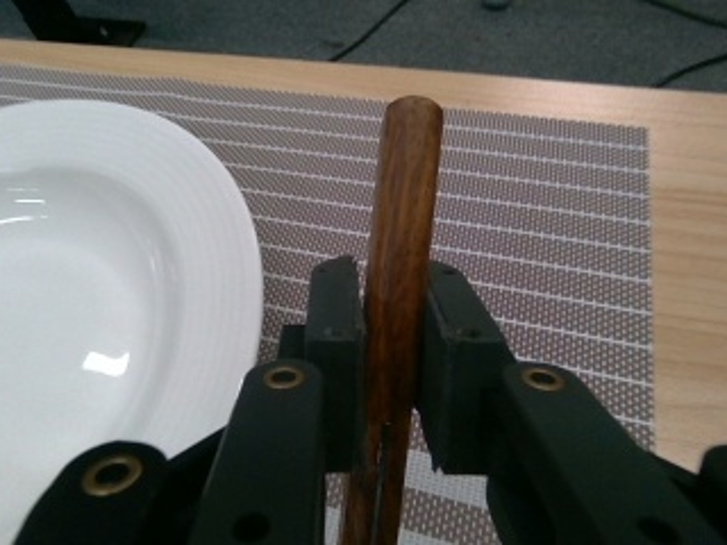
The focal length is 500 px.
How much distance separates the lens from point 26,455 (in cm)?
15.8

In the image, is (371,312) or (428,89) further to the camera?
(428,89)

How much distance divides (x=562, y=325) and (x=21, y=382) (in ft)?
0.63

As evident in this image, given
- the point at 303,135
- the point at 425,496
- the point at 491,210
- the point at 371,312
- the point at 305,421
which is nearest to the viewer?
the point at 305,421

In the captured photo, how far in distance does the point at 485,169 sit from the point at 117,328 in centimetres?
15.8

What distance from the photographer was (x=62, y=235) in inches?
7.84

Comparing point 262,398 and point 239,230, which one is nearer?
point 262,398

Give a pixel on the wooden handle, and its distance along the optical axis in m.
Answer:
(394, 282), 0.086 m

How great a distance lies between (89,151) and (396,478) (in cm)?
17.8

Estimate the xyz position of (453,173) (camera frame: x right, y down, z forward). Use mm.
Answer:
(37, -41, 208)

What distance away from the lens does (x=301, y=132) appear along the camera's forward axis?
0.749 feet

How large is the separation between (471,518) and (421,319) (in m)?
0.09

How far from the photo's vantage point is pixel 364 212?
0.20 meters

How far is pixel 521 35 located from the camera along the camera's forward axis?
3.891 ft

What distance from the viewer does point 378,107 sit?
23.2cm

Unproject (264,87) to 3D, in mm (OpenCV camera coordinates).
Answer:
(-50, -94, 247)

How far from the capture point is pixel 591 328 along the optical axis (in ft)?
0.56

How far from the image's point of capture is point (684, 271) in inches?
7.03
